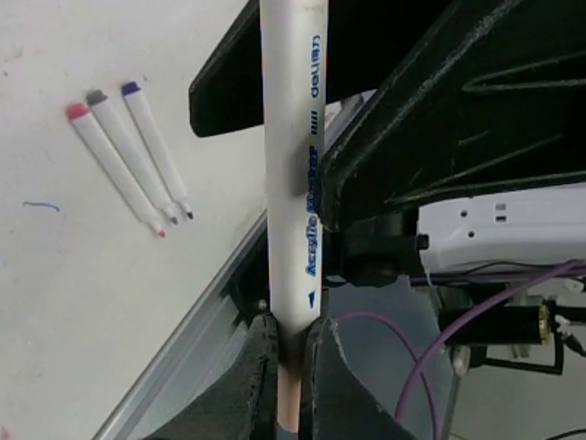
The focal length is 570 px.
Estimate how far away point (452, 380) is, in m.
1.01
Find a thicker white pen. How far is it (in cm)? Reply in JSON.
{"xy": [76, 111], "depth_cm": 36.2}
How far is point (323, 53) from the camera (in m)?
0.10
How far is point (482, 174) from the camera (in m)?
0.12
